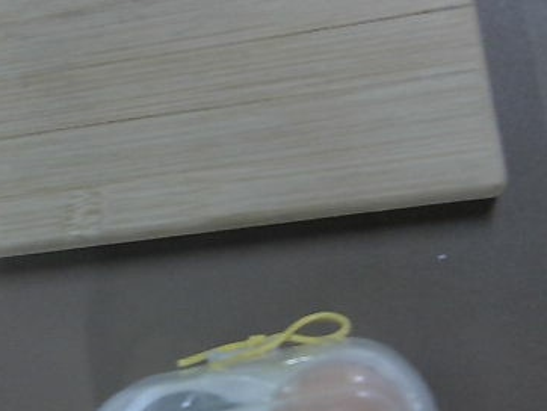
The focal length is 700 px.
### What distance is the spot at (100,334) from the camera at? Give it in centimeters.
Approximately 25.6 centimeters.

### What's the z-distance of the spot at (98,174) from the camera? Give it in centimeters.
It's roughly 24.8 centimeters from the lens.

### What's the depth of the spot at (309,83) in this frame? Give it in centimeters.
About 24.1 centimeters.

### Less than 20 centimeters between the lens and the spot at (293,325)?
no

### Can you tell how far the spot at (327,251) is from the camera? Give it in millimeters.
Roughly 250 millimeters from the viewpoint.

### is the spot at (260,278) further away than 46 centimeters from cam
no

